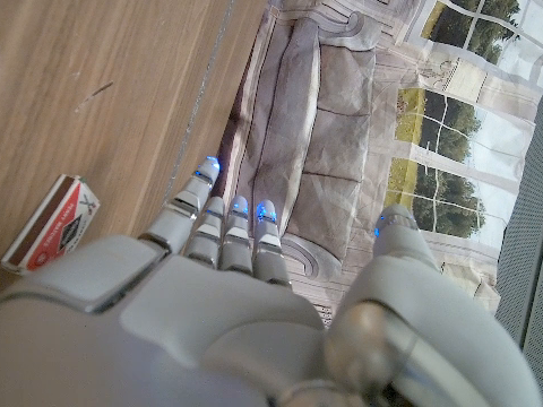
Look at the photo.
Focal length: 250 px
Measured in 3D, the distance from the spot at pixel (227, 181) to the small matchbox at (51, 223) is 0.467 m.
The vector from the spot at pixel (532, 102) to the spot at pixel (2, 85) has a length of 1.095 m.
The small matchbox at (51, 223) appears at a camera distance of 0.140 m.
